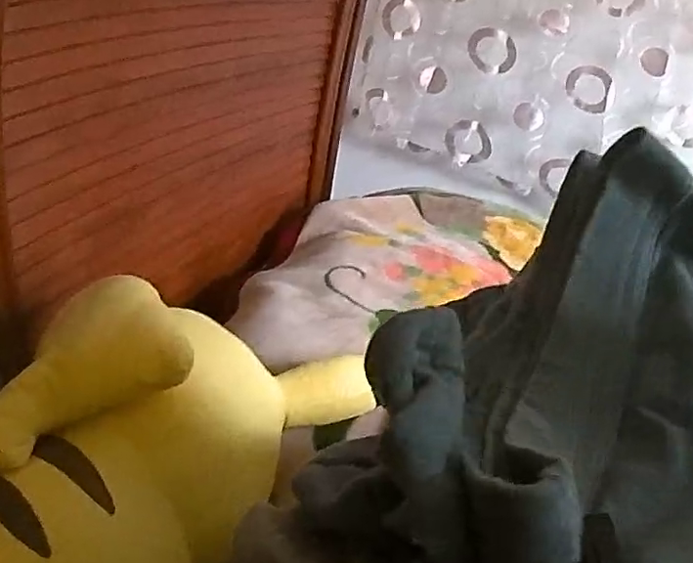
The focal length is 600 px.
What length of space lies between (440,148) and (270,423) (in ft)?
5.251

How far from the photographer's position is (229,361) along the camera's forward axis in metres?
0.441

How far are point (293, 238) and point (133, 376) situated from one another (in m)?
0.685

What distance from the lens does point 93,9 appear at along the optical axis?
49.2 cm

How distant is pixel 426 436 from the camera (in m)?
0.108

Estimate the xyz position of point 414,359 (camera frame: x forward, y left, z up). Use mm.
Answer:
(127, -14, -16)

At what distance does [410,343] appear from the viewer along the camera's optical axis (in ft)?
0.426

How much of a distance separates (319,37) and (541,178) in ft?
3.670

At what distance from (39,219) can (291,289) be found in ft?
1.054

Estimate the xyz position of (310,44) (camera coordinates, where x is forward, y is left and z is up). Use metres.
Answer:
(0.886, 0.072, 0.364)

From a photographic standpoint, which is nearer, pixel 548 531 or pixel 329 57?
pixel 548 531

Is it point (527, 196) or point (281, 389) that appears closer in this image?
point (281, 389)

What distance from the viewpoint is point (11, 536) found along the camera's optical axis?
0.865ft

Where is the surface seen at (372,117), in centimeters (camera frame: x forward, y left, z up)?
(197.8, -6.8, 54.6)

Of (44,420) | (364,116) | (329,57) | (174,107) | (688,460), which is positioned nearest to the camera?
(688,460)

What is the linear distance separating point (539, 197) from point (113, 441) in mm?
1696

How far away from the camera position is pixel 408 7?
1.786 m

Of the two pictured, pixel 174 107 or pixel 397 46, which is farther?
pixel 397 46

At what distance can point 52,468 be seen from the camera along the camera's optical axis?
0.314 m

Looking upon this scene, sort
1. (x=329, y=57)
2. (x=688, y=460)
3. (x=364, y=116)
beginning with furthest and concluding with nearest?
(x=364, y=116) → (x=329, y=57) → (x=688, y=460)

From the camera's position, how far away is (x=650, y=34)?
4.920ft

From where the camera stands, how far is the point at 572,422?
14.0 centimetres

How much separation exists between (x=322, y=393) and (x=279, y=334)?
5.35 inches
